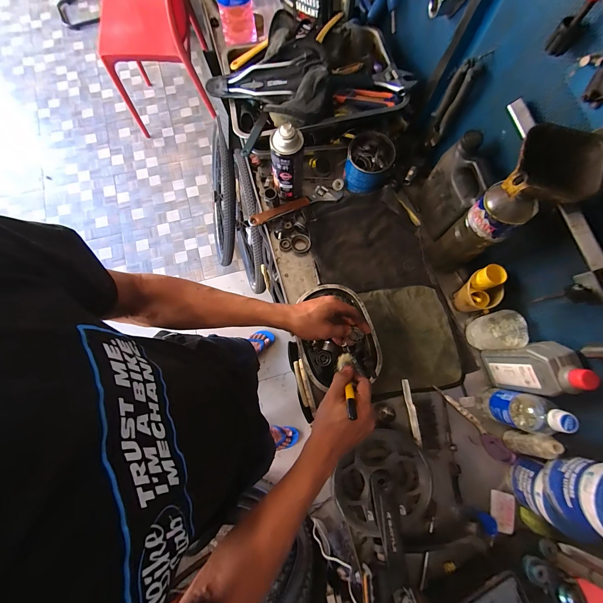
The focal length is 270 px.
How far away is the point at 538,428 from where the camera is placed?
457 millimetres

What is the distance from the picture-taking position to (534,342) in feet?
1.596

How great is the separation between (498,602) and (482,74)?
2.851 feet

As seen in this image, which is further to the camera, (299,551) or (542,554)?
(299,551)

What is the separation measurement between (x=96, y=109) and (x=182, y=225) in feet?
3.207

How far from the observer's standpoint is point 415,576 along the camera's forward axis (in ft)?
1.519

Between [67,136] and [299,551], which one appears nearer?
[299,551]

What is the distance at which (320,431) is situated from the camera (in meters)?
0.386

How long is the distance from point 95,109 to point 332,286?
83.89 inches

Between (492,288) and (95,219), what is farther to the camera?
(95,219)

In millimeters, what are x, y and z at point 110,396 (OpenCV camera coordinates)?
(-148, 73, 208)

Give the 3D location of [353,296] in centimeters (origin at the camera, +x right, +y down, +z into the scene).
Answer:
(11.0, -1.0, 56.7)

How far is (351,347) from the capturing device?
1.764 ft

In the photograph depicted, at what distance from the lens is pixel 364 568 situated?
1.507 feet

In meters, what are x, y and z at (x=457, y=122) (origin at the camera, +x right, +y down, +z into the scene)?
(0.304, -0.350, 0.526)

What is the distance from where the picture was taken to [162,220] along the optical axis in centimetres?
160.4

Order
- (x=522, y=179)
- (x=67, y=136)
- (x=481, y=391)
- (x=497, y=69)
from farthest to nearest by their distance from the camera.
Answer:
(x=67, y=136), (x=481, y=391), (x=497, y=69), (x=522, y=179)

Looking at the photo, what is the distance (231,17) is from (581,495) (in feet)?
3.747

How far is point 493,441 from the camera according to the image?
1.784 ft

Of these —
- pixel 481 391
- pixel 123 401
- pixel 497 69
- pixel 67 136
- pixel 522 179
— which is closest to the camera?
pixel 123 401

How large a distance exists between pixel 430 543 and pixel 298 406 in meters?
0.890

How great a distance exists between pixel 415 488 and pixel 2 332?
0.593 meters

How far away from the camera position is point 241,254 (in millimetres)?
1501
